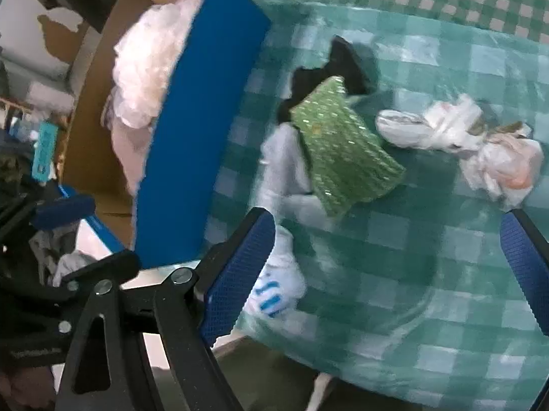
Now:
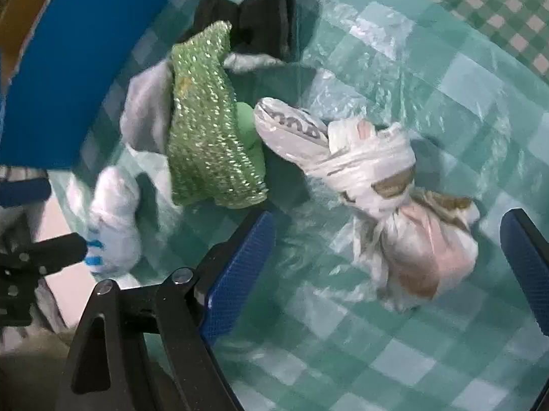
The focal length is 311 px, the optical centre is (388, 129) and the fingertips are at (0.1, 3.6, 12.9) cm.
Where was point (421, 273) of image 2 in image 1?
[517, 173]
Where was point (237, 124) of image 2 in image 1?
[371, 134]
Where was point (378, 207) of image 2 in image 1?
[475, 143]
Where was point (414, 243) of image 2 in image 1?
[504, 155]
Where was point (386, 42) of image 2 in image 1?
[427, 57]
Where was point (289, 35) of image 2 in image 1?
[365, 76]
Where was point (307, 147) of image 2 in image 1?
[420, 129]
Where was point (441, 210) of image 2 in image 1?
[508, 133]
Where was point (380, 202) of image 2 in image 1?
[475, 139]
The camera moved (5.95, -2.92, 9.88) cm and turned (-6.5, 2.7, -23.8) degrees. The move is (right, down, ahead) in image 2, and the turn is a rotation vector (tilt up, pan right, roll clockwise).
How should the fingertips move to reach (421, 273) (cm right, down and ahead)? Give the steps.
Same point in image 1: (517, 173)
Lens distortion: large, but it mostly cancels out here
Corrected for the turn = (517, 173) rotated by (6.5, -2.7, 23.8) degrees = (478, 182)
Shift in y = 182 - 273 = -91 px
Pixels from centre = 182 - 129 = 53 px
Depth = (focal length * move down - pixels from centre * move ahead) / shift = (311 * (-2.92) - 53 * 9.88) / (-91) = (-908.12 - 523.64) / (-91) = -1431.76 / (-91) = 15.7 cm
Right of the camera: about 1.8 cm
Down from the camera: about 7.9 cm
From the fingertips = (right, down, depth) - fingertips = (1.8, 7.9, 15.7) - (0.1, 3.6, 12.9) = (1.7, 4.3, 2.8) cm
Is that point where the fingertips would close? no
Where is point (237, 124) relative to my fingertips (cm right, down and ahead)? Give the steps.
Same point in image 1: (371, 134)
Lens distortion: too large to triangulate
Depth by eye: about 15.1 cm
Right of the camera: about -8.0 cm
Down from the camera: about -0.3 cm
From the fingertips = (right, down, depth) - fingertips = (-8.0, -0.3, 15.1) - (0.1, 3.6, 12.9) = (-8.1, -3.9, 2.2) cm
Is that point where the fingertips would close? no
